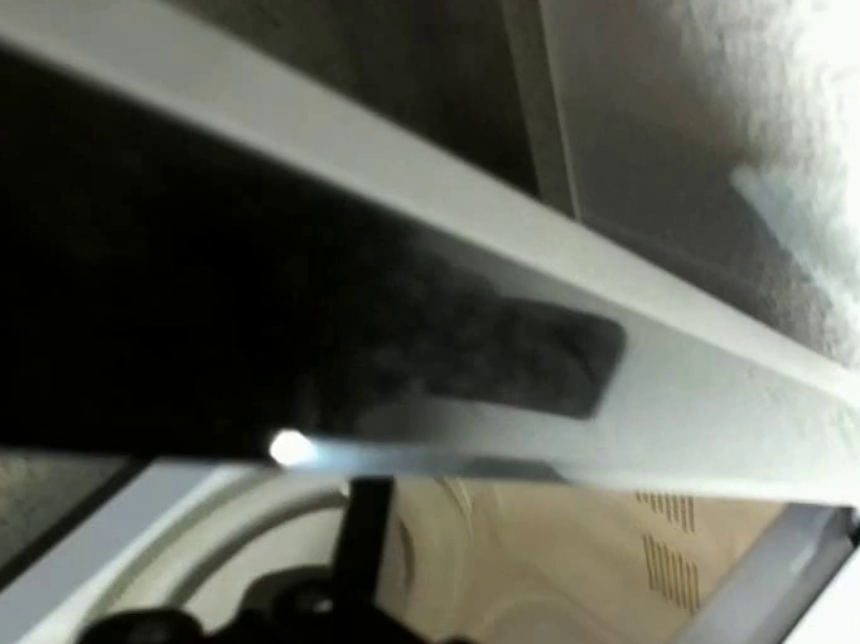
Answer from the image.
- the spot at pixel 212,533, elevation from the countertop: 4.8 cm
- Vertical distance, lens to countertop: 33.9 cm
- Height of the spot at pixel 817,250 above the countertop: 21.8 cm
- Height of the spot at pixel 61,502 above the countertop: 0.0 cm
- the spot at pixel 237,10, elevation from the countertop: 0.0 cm
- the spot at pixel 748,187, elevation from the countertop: 19.0 cm
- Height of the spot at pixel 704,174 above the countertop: 17.2 cm
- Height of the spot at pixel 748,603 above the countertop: 26.2 cm
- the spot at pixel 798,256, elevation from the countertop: 21.1 cm
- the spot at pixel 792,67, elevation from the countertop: 20.5 cm
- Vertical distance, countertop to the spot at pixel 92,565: 4.5 cm
